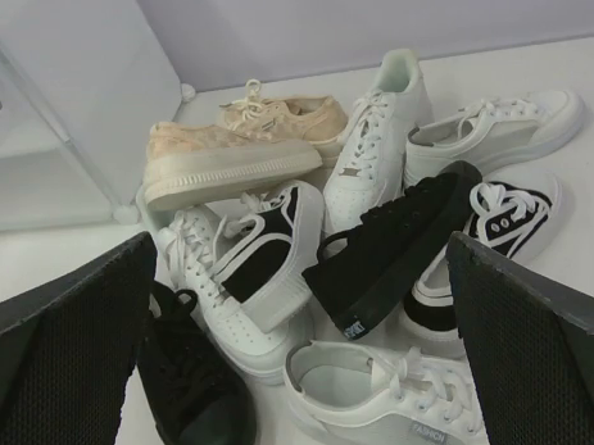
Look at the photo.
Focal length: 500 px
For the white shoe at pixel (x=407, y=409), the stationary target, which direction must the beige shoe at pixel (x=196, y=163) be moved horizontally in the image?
right
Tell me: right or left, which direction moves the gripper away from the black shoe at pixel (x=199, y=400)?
right
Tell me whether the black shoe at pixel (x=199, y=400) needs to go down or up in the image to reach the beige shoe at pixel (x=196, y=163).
up
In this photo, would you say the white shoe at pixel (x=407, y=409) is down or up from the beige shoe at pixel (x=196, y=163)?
down
